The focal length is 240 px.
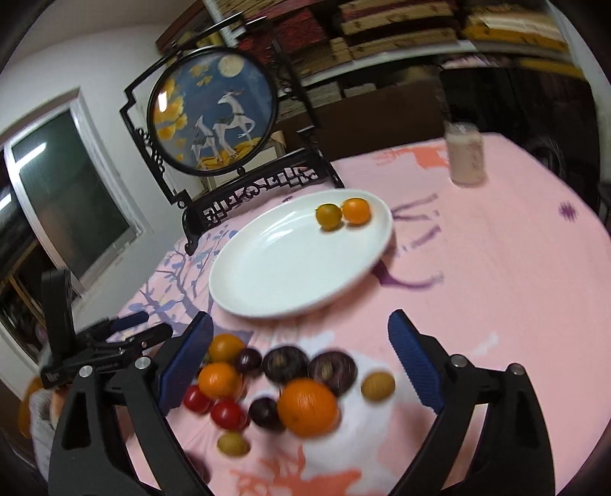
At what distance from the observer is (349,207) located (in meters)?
0.310

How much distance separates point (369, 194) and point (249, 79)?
355mm

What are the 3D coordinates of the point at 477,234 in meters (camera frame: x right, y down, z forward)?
(0.203, -0.017, 0.218)

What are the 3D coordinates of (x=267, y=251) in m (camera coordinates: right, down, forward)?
(-0.056, 0.004, 0.367)

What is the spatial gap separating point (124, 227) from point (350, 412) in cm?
154.0

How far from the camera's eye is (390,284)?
0.748 ft

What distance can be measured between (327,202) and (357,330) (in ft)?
0.774

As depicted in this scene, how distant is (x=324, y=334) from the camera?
214 mm

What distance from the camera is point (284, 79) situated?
0.395 meters

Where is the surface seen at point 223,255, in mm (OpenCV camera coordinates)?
(-124, 10, 356)

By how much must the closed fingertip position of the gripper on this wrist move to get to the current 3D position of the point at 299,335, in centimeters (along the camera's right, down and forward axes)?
(-0.4, 4.9, 9.4)

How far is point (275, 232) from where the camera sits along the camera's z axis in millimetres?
396

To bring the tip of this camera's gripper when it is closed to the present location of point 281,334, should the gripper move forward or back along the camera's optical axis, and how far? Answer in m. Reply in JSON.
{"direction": "forward", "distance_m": 0.102}

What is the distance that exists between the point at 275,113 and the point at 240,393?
495mm

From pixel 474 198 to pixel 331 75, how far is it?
1007mm

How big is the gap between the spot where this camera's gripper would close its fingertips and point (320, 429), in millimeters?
84

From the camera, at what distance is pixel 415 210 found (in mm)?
302

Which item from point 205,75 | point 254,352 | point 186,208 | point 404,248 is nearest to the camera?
point 254,352

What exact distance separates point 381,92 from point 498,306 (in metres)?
1.066

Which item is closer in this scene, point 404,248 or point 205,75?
point 404,248

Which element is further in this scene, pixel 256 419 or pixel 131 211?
pixel 131 211

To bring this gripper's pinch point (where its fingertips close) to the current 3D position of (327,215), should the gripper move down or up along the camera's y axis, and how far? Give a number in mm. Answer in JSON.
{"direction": "up", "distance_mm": 84}

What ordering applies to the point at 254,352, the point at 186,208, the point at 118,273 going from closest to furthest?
1. the point at 254,352
2. the point at 186,208
3. the point at 118,273

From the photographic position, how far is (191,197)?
1460 millimetres

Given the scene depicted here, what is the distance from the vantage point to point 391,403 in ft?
0.446

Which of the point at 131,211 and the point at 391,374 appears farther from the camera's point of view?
the point at 131,211

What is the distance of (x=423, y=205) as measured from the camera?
0.303m
